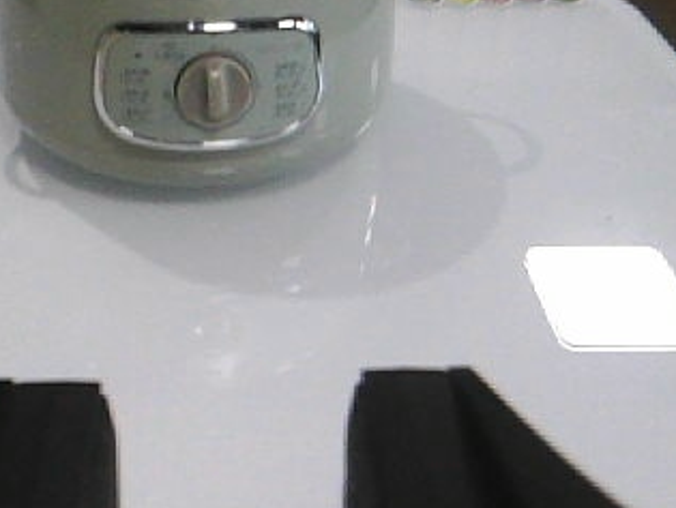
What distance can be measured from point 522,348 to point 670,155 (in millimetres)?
220

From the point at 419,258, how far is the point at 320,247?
53 millimetres

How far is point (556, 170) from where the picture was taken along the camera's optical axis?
2.165 ft

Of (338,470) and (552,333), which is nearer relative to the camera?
(338,470)

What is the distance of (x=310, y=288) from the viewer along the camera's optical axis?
0.550 meters

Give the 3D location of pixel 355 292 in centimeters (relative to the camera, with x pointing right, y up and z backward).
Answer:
(0.8, -2.0, -55.0)

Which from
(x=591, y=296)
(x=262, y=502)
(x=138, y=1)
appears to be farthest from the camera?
(x=591, y=296)

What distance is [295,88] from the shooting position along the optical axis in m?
0.554

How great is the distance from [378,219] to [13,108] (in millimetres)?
220

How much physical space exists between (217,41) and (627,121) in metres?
0.314

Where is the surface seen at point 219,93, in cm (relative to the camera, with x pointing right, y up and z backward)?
(-6.0, 8.2, -53.3)

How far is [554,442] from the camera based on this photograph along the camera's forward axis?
0.482m

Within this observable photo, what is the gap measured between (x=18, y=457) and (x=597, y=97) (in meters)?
0.684

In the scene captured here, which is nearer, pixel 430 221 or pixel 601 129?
pixel 430 221

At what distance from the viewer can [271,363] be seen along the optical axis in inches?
19.68

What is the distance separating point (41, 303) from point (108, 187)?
10.7cm

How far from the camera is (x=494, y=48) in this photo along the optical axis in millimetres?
785

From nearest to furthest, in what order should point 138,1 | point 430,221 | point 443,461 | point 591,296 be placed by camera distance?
point 443,461 → point 138,1 → point 591,296 → point 430,221

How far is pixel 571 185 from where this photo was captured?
648 millimetres

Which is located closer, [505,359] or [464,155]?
[505,359]

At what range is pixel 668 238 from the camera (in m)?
0.612

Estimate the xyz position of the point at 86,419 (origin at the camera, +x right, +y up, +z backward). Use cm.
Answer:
(-2.5, -1.6, -10.3)

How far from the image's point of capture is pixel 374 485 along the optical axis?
0.329ft
